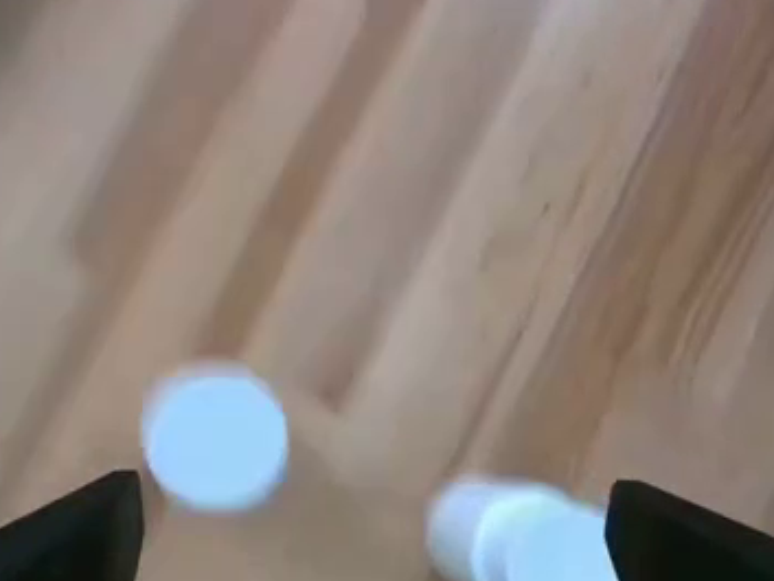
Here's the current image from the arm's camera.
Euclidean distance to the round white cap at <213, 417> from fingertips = 0.08 metres
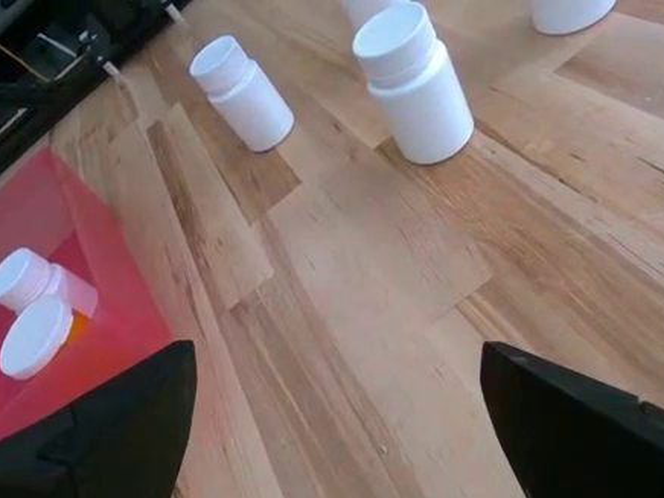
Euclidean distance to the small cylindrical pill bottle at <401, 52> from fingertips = 0.16 metres
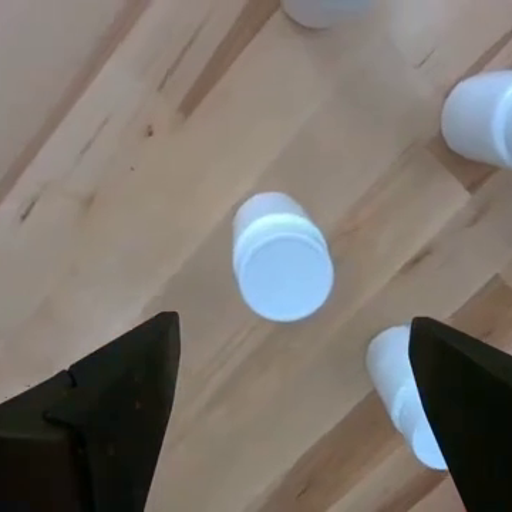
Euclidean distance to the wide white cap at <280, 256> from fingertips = 0.06 metres
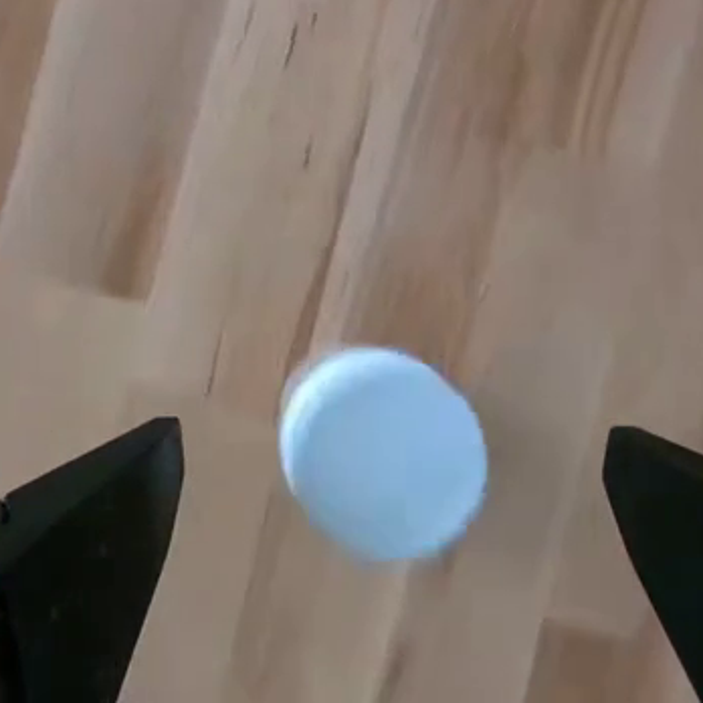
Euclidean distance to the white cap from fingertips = 0.01 metres
